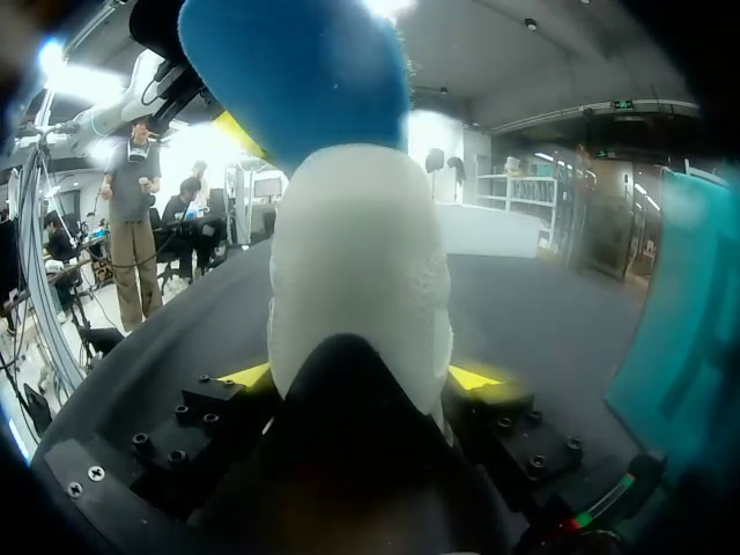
<question>depth of the spot at pixel (386, 286)</question>
<answer>Approximately 0.071 m.</answer>
<question>Measure the spot at pixel (430, 103) to the spot at pixel (478, 260), straight line.</question>
<answer>Roughly 4.976 m in a straight line.</answer>
<question>Compute the depth of the spot at pixel (478, 260) in camera coordinates.</question>
<answer>Approximately 0.423 m.</answer>
<question>Please report the distance between the lens and the spot at pixel (474, 109).</question>
<answer>The depth is 3.741 m.</answer>
<question>The spot at pixel (378, 303) — depth?</question>
<answer>The camera is 0.071 m from the spot at pixel (378, 303).</answer>
